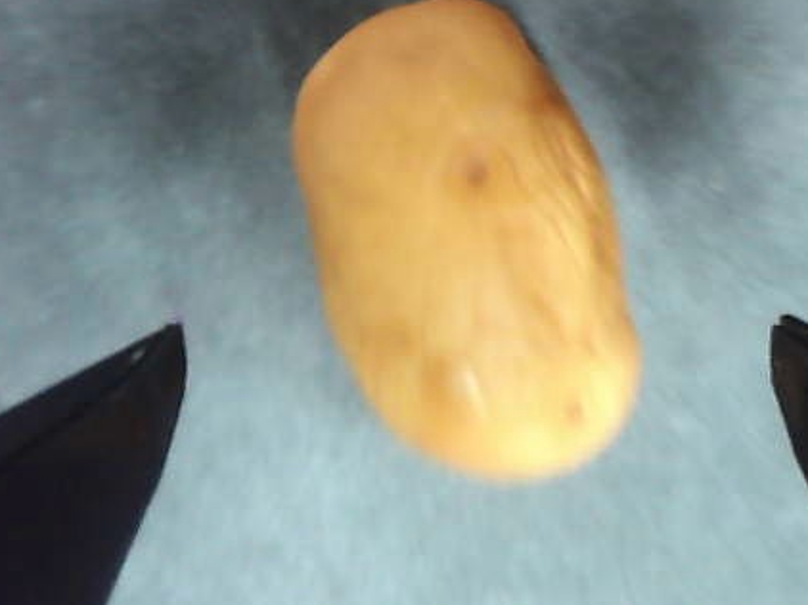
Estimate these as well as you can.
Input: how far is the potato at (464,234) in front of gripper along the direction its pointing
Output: Something like 0.6 in.
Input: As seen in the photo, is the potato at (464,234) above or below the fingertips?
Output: In the photo, the potato at (464,234) is above the fingertips.
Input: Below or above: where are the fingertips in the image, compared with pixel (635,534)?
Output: The fingertips appear above pixel (635,534) in the image.
